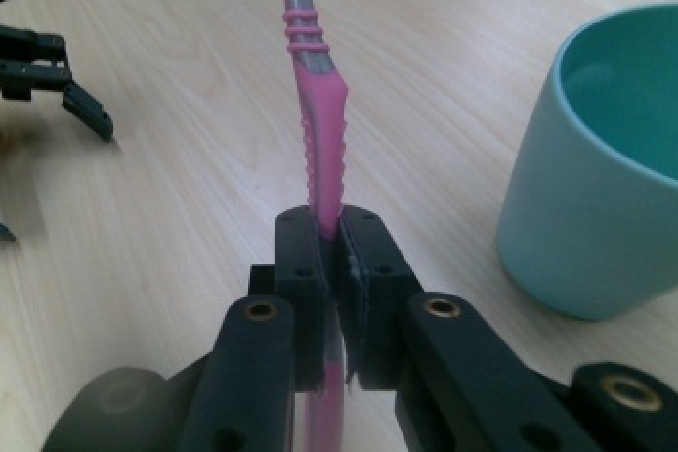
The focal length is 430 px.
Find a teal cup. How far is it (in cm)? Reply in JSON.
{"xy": [602, 179], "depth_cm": 12.1}
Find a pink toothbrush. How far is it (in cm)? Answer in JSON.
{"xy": [321, 167], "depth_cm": 9.6}
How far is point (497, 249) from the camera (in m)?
0.210
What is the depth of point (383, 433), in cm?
17.5
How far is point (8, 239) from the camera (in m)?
0.255
